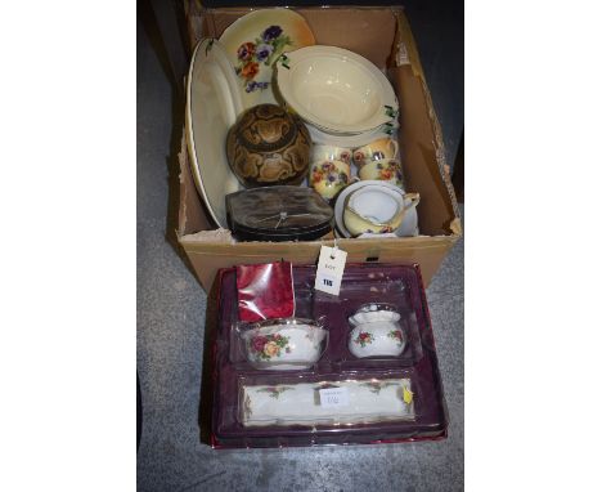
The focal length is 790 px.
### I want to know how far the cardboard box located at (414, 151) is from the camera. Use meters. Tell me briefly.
Somewhere near 1.34 m.

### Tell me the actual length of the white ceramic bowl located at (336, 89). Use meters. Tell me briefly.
Roughly 0.23 m.

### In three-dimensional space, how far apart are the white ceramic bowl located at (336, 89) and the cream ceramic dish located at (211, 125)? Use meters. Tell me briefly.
About 0.26 m apart.

